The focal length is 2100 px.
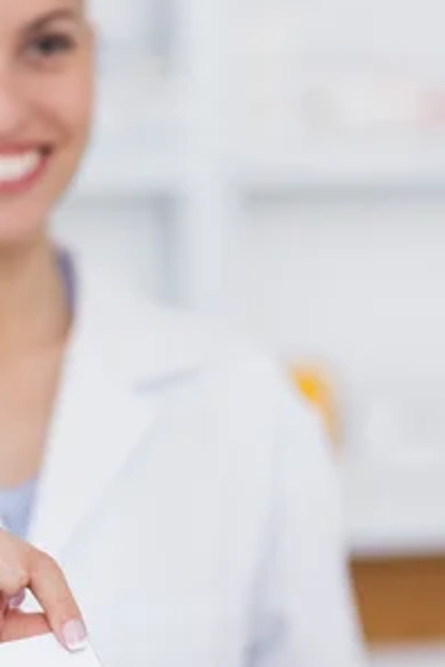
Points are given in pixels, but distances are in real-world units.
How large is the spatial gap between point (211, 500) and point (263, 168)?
4.43 ft

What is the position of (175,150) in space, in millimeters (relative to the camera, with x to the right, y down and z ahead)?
(-54, -209, 2415)

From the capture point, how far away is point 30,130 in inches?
45.5

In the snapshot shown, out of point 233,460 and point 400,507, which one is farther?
point 400,507

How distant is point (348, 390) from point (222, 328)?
1.37 meters

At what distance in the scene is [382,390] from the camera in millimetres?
2633

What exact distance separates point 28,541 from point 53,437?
9cm

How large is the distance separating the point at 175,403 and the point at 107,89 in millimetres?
1248

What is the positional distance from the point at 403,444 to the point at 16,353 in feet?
4.76

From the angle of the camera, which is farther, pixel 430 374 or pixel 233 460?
pixel 430 374

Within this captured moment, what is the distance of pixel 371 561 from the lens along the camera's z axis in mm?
2566

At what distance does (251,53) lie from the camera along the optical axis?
97.3 inches

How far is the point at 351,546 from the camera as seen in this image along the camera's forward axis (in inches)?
97.8

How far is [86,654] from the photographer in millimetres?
926

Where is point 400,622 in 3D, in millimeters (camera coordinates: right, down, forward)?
(216, 350, 2547)

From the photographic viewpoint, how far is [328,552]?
1.17 meters

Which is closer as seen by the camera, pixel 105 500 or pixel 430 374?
pixel 105 500

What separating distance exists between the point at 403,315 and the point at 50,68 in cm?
160

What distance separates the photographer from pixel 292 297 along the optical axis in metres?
2.69

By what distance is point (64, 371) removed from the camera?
45.1 inches

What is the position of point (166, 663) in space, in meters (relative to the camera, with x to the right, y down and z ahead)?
(-0.03, 0.17, 1.10)
